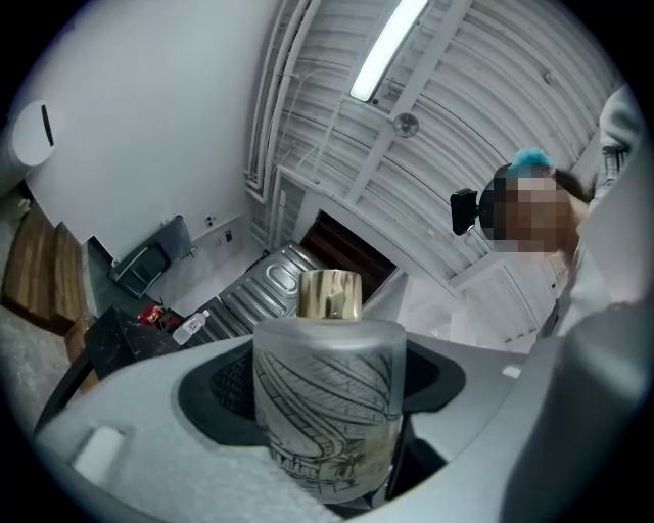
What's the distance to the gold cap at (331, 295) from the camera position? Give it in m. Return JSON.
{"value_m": 0.094}
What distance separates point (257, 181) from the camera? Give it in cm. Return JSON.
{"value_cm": 212.5}
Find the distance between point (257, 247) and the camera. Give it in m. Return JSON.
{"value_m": 3.576}
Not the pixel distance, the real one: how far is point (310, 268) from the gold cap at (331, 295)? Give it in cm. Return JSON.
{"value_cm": 131.0}
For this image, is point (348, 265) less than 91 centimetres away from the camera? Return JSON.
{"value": false}
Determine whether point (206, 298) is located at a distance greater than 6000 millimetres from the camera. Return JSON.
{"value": false}
